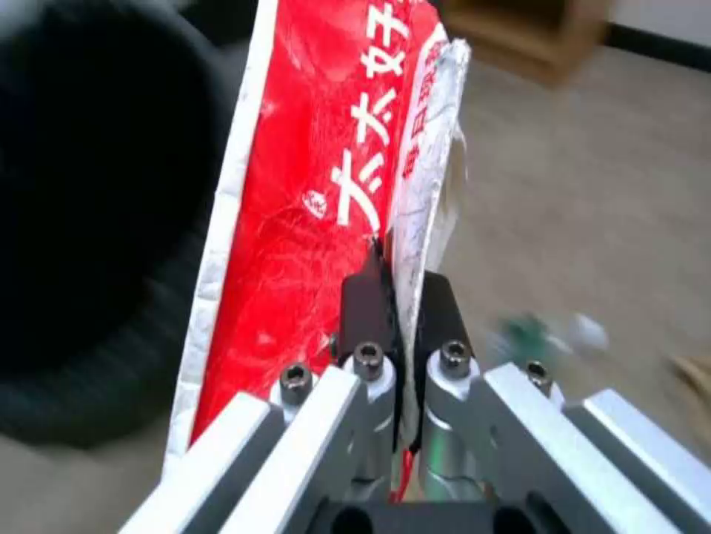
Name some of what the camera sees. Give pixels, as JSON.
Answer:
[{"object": "packet", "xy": [311, 193]}]

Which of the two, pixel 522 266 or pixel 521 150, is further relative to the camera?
pixel 521 150

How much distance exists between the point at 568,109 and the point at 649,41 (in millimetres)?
371

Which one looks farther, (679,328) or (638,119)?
(638,119)

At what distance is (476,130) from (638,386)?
571 millimetres

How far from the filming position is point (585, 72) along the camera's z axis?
1035 mm

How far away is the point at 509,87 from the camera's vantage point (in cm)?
102.9

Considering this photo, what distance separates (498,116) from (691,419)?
2.135ft

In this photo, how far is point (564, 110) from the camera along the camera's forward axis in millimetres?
945

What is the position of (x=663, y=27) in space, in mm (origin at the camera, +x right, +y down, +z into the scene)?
(875, -514, 1027)

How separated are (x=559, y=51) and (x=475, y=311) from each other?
0.705m

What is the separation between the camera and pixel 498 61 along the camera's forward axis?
109.8cm

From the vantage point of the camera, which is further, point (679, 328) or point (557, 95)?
point (557, 95)

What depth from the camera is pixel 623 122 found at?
2.935 feet

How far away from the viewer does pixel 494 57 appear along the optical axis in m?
1.101

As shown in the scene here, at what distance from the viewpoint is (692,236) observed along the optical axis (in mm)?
672

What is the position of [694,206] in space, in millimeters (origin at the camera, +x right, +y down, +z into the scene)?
(671, -91, 715)

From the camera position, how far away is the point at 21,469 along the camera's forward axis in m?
0.521
